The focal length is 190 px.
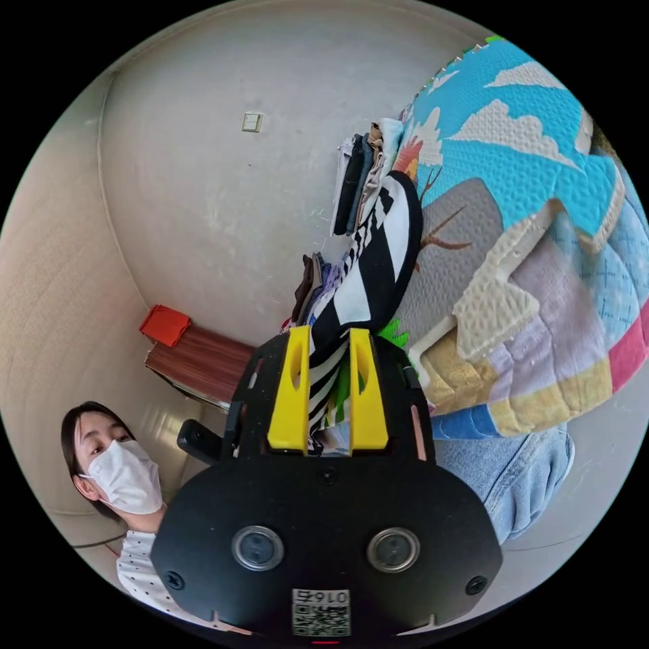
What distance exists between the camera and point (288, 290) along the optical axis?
65.02 inches

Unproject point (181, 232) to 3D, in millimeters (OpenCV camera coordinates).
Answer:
(-1251, -848, 1226)

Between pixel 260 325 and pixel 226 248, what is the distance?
932 millimetres

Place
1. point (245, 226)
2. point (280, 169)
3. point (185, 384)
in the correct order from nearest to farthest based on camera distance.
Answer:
point (280, 169) → point (245, 226) → point (185, 384)

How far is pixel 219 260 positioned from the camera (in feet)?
4.771

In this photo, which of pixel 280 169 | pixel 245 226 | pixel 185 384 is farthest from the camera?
pixel 185 384

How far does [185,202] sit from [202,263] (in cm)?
58.7

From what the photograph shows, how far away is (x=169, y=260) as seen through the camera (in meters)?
1.435

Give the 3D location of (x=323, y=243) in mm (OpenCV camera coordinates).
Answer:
(-28, -632, 1278)

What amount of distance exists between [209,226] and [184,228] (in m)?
0.269

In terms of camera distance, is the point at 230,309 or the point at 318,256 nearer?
the point at 318,256

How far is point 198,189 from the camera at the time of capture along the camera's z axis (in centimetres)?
96.3

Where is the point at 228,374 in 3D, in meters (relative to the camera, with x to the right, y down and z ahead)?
(-1.162, 0.495, 2.051)

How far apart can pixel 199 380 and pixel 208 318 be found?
0.752 m

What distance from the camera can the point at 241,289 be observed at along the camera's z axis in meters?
1.704

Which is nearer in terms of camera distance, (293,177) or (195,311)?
(293,177)

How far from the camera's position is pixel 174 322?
1926 millimetres

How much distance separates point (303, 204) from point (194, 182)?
85.1 centimetres

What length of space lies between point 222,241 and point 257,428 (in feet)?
5.509

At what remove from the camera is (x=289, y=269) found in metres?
1.485

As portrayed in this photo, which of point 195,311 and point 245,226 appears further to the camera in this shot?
point 195,311

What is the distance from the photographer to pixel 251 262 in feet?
4.805

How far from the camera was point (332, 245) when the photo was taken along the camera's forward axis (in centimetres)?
127.4
